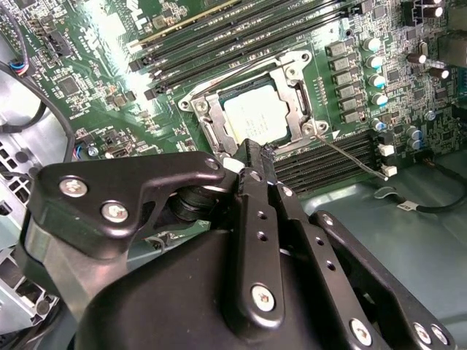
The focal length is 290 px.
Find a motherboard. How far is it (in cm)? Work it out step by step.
Pixel: (163, 76)
Endpoints: (49, 98), (458, 98)
Apparent size = 458 - 49 = 409 px
Real size ≈ 31.1 cm
Depth = focal length · real size / apparent size = 290 · 31.1 / 409 = 22.1 cm
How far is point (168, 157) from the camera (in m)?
0.103
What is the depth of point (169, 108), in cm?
22.1
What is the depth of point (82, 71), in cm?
20.7
